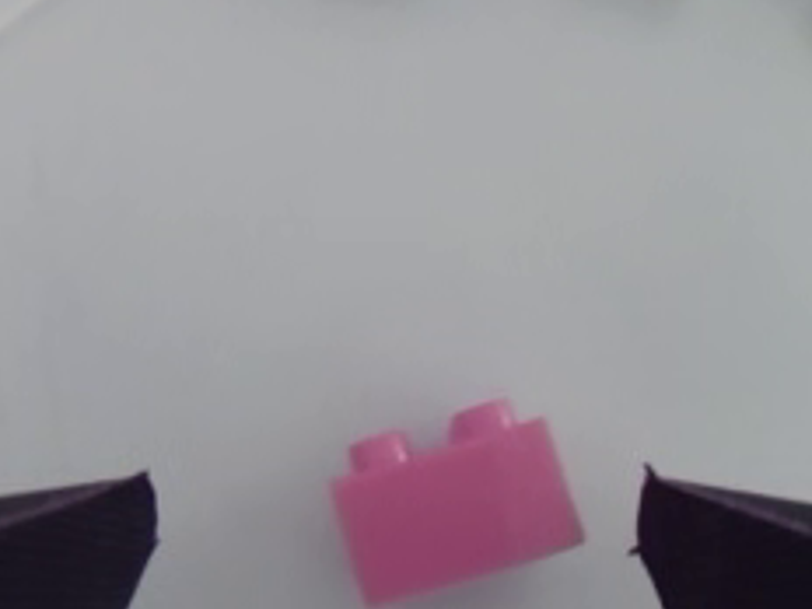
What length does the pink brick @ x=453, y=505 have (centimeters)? 3.2 cm.
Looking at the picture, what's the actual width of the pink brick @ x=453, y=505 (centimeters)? 1.9 cm.
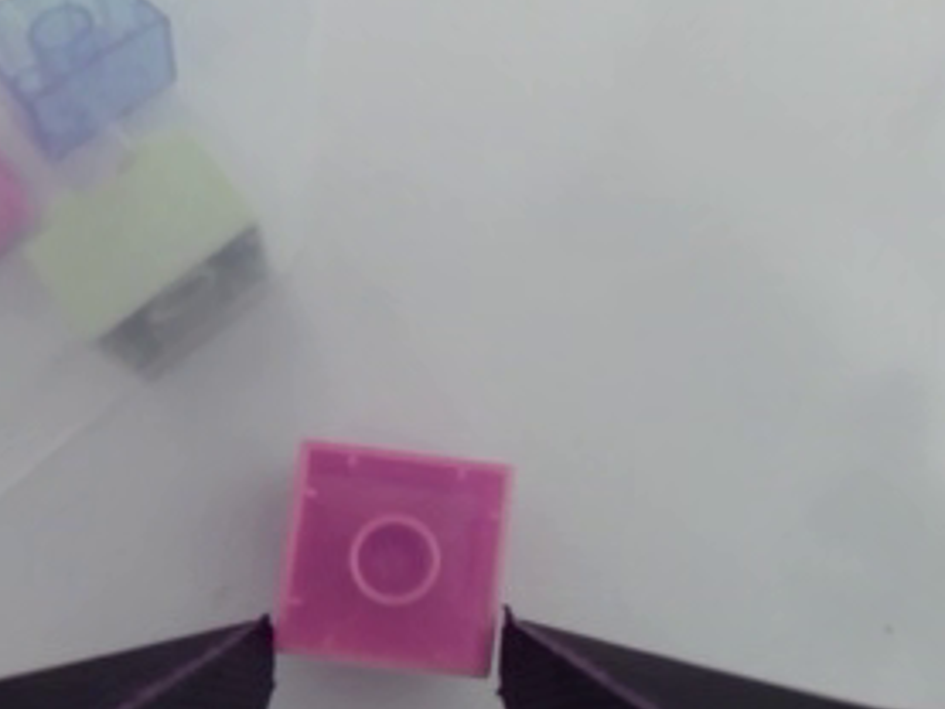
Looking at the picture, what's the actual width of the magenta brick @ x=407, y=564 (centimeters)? 3.1 cm.
